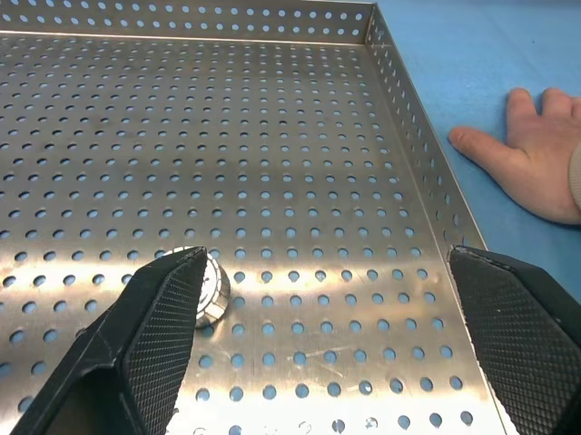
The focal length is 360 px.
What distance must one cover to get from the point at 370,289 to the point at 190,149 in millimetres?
172

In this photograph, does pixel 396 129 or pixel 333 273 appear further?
pixel 396 129

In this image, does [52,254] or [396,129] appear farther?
[396,129]

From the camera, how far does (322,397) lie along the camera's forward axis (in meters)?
0.18

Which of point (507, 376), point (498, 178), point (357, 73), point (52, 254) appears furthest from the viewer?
point (357, 73)

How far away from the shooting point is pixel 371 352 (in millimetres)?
197

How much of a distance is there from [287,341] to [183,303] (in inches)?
4.93

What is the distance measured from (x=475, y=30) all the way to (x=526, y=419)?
1.685 ft

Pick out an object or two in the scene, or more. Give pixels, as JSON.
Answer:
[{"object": "roller", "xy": [201, 285]}]

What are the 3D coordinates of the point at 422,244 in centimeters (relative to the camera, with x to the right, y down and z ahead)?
(9.2, 1.9, 24.2)

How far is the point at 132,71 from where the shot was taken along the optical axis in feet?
1.13

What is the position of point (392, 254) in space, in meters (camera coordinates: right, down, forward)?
(0.071, 0.025, 0.237)

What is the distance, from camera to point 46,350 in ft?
0.60

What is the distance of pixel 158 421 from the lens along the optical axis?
0.07 m

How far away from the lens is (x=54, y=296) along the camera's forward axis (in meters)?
0.20

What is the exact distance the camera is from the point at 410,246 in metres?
0.24

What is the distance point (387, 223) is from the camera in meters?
0.25

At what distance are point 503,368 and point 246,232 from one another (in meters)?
0.18
